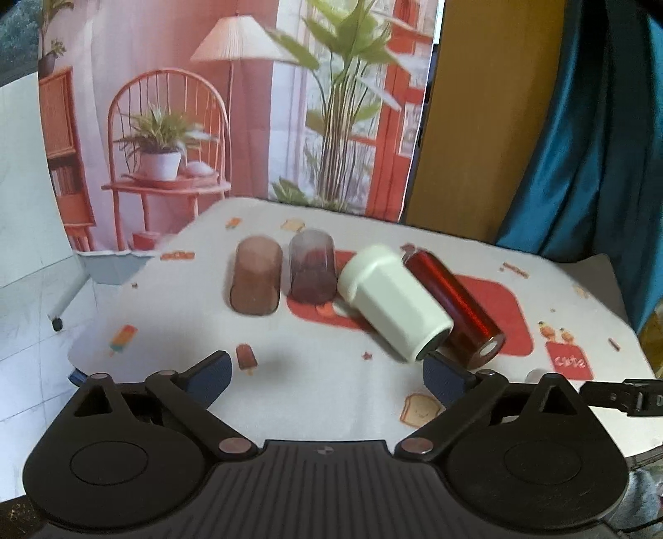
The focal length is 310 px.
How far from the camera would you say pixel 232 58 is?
59.8cm

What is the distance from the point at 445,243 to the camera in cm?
61.1

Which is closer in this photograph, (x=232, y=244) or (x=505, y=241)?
(x=232, y=244)

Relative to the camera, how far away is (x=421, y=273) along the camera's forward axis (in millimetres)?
427

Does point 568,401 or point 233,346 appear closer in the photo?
point 568,401

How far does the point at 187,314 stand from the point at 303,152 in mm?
564

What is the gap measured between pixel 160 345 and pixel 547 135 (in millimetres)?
749

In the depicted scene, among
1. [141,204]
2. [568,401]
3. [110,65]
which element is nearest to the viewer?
[568,401]

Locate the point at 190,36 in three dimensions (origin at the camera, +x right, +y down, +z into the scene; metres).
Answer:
(-0.341, -0.617, 0.543)

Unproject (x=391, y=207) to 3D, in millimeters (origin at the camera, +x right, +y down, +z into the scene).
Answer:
(189, -210, 858)

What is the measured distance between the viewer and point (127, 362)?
0.985ft

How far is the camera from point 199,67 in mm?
604

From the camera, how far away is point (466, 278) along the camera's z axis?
0.513 meters

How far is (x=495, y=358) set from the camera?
1.211 feet

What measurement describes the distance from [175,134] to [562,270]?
1.063 meters

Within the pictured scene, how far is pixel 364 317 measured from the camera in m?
0.409

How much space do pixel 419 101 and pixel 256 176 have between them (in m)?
0.486

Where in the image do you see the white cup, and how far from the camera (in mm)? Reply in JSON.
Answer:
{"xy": [394, 306], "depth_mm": 339}
